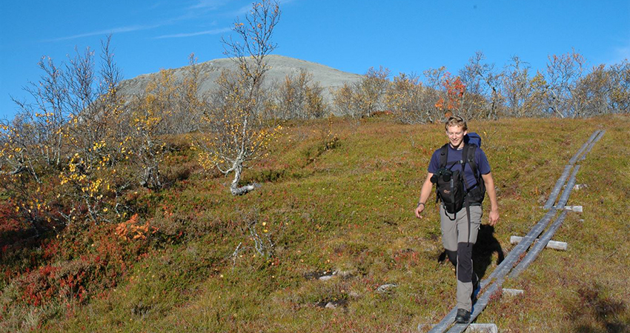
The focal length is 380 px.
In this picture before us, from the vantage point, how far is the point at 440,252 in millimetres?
9180

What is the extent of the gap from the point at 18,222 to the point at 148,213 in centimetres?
420

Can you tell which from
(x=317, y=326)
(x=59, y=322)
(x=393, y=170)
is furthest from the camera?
(x=393, y=170)

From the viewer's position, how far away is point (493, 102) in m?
46.0

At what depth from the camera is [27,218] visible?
485 inches

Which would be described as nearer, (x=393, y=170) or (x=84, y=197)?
(x=84, y=197)

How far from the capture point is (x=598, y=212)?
1117 centimetres

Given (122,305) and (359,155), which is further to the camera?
(359,155)

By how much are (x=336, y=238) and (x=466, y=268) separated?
17.6 feet

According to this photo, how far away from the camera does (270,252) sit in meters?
9.87

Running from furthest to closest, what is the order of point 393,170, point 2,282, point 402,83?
point 402,83 → point 393,170 → point 2,282

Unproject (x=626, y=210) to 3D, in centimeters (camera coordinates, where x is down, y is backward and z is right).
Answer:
(131, -1120, 924)

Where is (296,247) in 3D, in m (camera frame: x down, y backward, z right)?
(2.26, -10.53, -0.53)

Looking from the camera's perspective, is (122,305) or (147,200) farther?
(147,200)

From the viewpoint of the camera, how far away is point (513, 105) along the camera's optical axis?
5581cm

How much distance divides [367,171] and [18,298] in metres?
14.5

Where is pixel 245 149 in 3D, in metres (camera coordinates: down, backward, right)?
(-0.80, -17.36, -3.19)

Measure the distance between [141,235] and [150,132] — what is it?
1000cm

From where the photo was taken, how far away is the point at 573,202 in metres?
12.1

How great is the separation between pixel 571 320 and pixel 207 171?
17784mm

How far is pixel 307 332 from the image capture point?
6023 mm

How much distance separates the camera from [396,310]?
648 cm

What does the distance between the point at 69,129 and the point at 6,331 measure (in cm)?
1119
